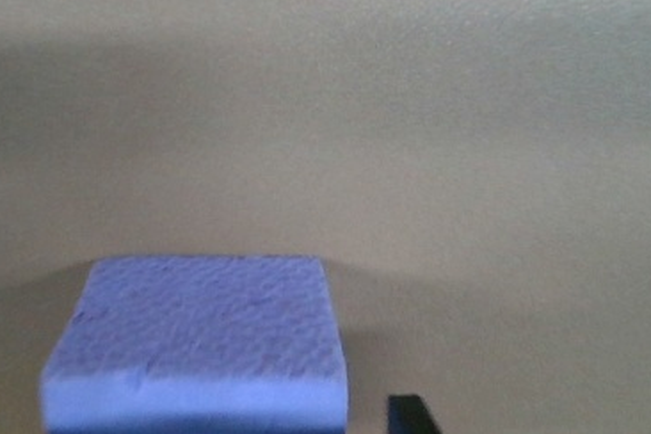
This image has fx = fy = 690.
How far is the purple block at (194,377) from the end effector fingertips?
41 millimetres
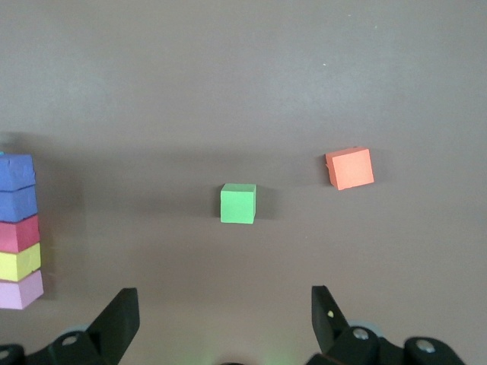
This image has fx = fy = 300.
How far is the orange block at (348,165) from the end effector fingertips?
388 millimetres
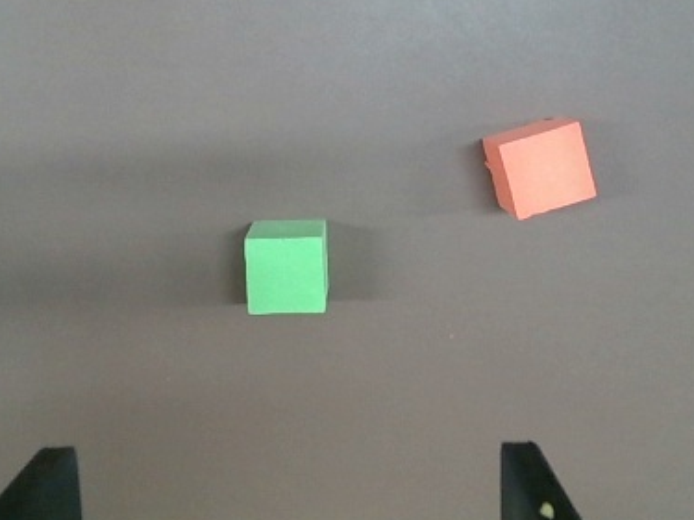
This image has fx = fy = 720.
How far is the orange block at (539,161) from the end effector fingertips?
400 millimetres
